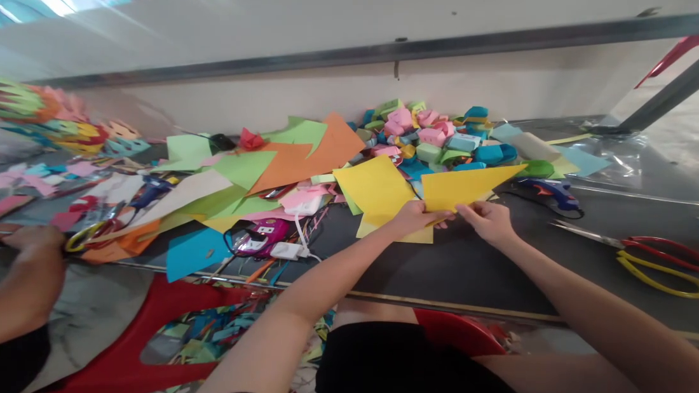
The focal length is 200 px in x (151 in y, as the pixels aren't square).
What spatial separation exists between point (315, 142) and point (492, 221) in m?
0.539

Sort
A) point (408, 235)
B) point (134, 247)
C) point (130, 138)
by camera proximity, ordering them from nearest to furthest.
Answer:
1. point (408, 235)
2. point (134, 247)
3. point (130, 138)

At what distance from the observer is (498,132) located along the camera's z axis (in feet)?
1.843

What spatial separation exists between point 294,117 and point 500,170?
0.647 m

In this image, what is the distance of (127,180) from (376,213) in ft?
2.758

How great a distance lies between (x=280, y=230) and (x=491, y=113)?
703mm

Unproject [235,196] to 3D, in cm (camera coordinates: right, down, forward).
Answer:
(-28.1, 0.2, 55.5)

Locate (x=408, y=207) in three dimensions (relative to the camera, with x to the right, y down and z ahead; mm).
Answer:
(111, 28, 359)

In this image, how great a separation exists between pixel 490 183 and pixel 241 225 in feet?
1.718

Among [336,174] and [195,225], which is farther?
[195,225]

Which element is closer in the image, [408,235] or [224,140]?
[408,235]

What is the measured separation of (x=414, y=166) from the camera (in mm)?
520

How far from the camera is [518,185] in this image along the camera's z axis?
1.325ft

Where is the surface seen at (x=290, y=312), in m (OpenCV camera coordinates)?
(-0.073, 0.197, 0.261)

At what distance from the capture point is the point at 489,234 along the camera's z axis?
0.290 m

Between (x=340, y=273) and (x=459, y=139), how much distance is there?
44.6 centimetres

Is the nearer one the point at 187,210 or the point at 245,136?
the point at 187,210

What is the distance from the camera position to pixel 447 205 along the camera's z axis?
33.0 cm

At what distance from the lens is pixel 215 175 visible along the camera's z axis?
64.9cm

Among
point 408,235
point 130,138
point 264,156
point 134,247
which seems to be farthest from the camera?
point 130,138

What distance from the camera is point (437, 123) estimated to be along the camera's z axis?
1.623 ft

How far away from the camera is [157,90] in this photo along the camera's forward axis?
0.753 meters

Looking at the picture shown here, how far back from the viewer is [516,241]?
0.275 m
